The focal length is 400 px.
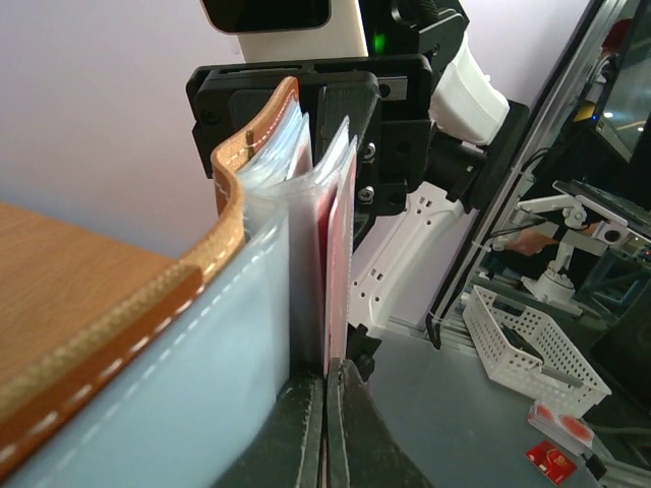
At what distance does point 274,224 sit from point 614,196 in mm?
763

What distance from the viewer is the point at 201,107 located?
0.512ft

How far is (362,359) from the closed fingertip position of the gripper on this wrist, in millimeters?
396

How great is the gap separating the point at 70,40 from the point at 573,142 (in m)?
0.864

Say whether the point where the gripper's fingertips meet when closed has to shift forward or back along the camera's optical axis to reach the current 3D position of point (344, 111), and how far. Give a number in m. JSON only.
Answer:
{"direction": "forward", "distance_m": 0.042}

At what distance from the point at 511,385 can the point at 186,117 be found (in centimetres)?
77.4

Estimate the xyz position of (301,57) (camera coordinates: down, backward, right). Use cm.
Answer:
(-7.6, -16.4, -0.9)

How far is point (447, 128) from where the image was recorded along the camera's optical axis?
1.348 feet

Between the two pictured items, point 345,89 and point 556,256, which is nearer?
point 345,89

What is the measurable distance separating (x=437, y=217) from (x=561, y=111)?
0.409 metres

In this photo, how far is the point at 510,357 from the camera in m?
0.729

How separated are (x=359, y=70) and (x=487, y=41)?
0.621 metres

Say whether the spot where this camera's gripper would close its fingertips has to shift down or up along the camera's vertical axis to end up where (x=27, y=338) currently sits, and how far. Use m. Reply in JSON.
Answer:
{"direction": "down", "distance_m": 0.084}

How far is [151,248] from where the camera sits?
78.4 cm

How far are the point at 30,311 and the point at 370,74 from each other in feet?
1.846

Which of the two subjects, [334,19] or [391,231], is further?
[391,231]

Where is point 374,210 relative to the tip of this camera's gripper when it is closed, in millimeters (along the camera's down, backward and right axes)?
(-47, -85, 23)

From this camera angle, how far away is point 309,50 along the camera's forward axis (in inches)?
6.38

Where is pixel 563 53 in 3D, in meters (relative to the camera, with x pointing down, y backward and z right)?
(-0.316, -0.663, 0.405)

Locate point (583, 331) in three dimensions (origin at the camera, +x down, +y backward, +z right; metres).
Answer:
(0.443, -1.920, 1.271)

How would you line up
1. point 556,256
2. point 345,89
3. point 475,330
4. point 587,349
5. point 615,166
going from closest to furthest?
point 345,89, point 615,166, point 475,330, point 556,256, point 587,349

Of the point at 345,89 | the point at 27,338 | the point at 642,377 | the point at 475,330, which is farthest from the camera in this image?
the point at 642,377

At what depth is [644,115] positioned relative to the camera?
64.0 centimetres

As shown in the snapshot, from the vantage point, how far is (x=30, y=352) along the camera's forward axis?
461mm

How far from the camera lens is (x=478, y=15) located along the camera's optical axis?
64.4cm

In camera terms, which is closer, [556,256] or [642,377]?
[556,256]

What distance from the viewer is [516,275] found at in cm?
139.3
